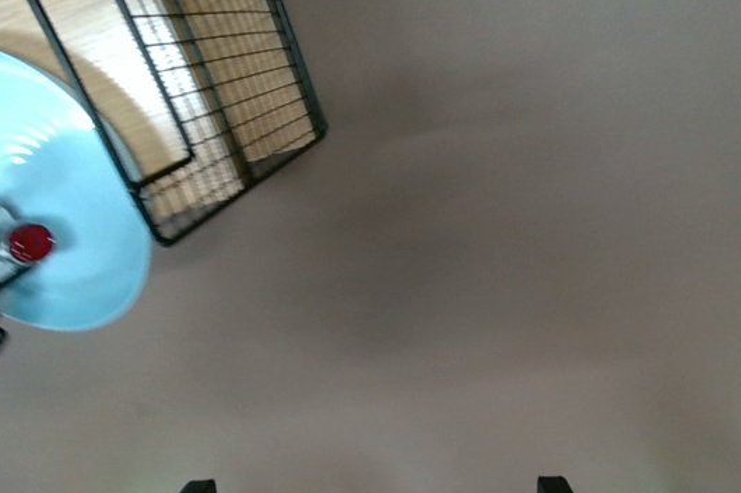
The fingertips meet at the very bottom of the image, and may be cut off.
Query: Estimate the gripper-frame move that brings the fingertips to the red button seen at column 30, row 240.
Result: Move the gripper 27.7 centimetres left, 6.9 centimetres up and 25.3 centimetres forward.
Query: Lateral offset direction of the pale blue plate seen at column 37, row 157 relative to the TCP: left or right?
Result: For the pale blue plate seen at column 37, row 157, it's left.
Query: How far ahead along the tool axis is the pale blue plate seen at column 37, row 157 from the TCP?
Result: About 21.5 centimetres along the axis.
